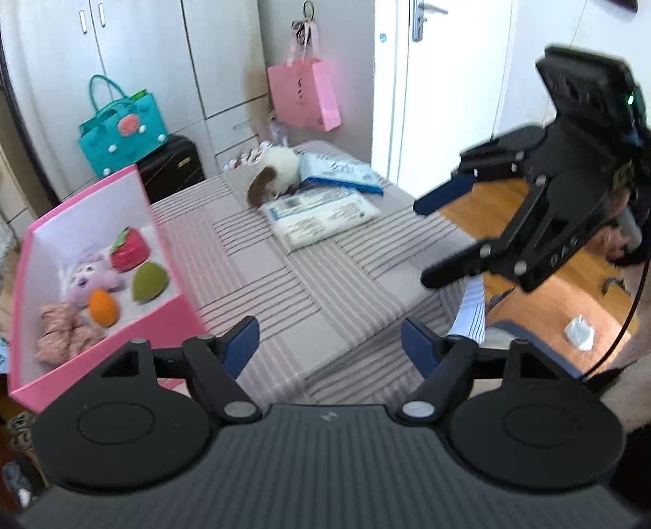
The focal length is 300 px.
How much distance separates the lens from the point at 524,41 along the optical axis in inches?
40.20

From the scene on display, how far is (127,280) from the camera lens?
345mm

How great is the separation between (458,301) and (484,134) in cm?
143.7

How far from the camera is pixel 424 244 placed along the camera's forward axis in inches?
15.08

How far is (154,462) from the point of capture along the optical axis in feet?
0.119

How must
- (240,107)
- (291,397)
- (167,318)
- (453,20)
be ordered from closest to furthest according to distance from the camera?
1. (167,318)
2. (291,397)
3. (453,20)
4. (240,107)

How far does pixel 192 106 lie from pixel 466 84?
1.169 meters

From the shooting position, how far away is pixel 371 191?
0.456 meters

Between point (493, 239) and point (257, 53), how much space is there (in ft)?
4.483

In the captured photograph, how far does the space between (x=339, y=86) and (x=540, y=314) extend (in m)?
0.929

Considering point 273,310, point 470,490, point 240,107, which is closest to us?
point 470,490

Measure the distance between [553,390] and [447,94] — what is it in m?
1.277

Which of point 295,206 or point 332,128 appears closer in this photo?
point 295,206

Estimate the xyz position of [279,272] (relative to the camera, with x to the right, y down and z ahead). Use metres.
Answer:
(-0.058, 0.025, 0.359)

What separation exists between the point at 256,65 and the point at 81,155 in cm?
84.1

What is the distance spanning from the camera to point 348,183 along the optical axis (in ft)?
1.441

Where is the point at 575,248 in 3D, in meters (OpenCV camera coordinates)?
(0.131, -0.002, 0.121)

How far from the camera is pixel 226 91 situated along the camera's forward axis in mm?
1135

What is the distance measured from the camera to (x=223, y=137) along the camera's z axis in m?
1.255

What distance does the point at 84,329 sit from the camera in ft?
0.837

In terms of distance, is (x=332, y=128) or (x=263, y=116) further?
(x=263, y=116)

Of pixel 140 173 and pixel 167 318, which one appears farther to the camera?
pixel 140 173

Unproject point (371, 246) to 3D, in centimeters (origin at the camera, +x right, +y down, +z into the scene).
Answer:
(5.6, -0.6, 38.3)
